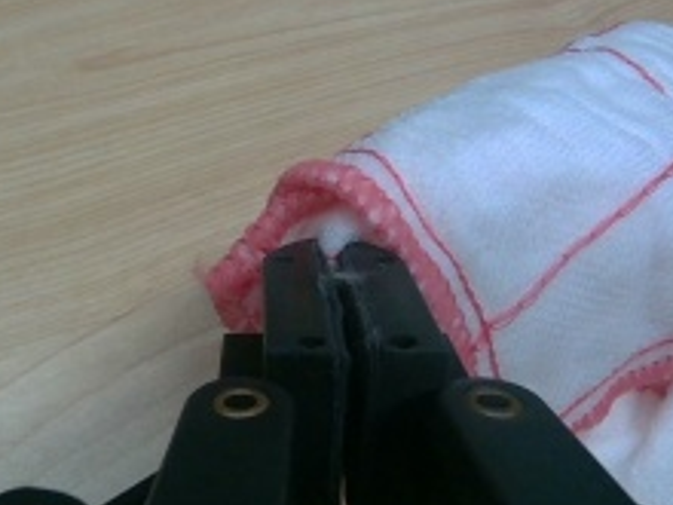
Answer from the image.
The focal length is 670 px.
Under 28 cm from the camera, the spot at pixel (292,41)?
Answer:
Yes
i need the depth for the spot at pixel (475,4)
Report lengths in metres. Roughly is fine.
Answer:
Its depth is about 0.25 m.
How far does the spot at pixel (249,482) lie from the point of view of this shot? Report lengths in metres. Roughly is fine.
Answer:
It's roughly 0.06 m from the lens.
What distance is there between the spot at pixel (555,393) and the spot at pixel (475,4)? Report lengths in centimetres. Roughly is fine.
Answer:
~17 cm
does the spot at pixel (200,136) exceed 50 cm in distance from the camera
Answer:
No
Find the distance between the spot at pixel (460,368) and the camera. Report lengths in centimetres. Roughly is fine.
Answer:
I'd say 8 cm.
